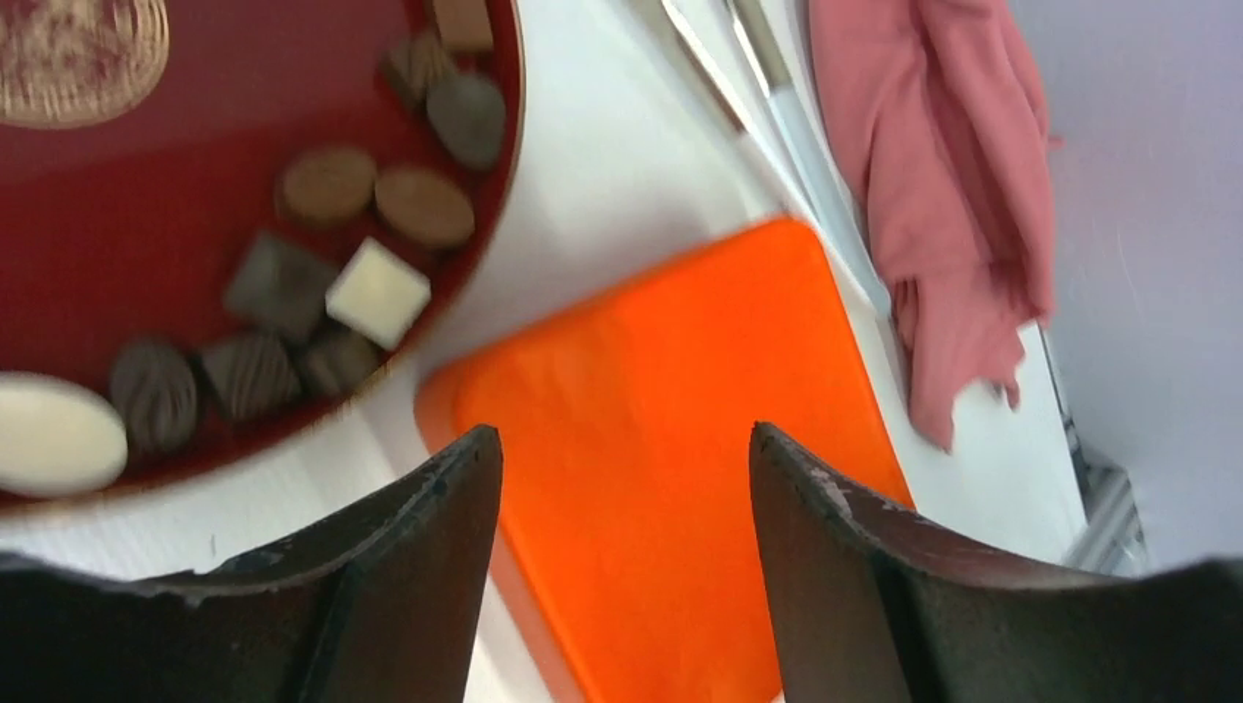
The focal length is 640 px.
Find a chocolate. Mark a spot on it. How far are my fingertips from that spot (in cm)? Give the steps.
Where the fingertips would meet: at (623, 432), depth ≈ 14.9 cm
Chocolate: at (153, 387), depth ≈ 19.3 cm
Forward = object depth - fingertip depth = 19.3 - 14.9 = 4.4 cm
Right of the fingertips ≈ -14.5 cm
Down from the fingertips ≈ -0.8 cm
Distance = √(forward² + right² + down²) = √(4.4² + (-14.5)² + (-0.8)²) = 15.2 cm
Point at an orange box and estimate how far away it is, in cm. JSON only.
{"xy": [623, 394], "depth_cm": 22.8}
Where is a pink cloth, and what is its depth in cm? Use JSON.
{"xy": [930, 88], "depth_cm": 35.9}
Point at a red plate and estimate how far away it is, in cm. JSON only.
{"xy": [148, 147], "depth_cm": 20.0}
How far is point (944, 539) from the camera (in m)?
0.080
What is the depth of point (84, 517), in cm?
19.2
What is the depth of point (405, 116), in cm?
24.3
